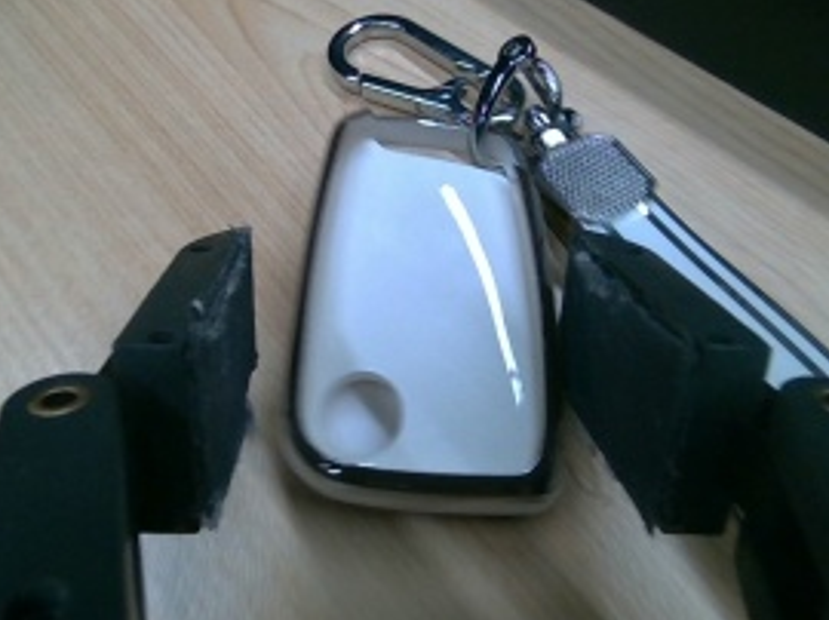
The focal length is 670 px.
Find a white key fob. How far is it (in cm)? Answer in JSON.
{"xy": [422, 403], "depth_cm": 9.7}
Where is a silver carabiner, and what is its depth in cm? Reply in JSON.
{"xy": [440, 102], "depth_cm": 13.8}
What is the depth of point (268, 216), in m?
0.129
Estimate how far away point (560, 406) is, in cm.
8.7
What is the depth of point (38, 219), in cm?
13.3
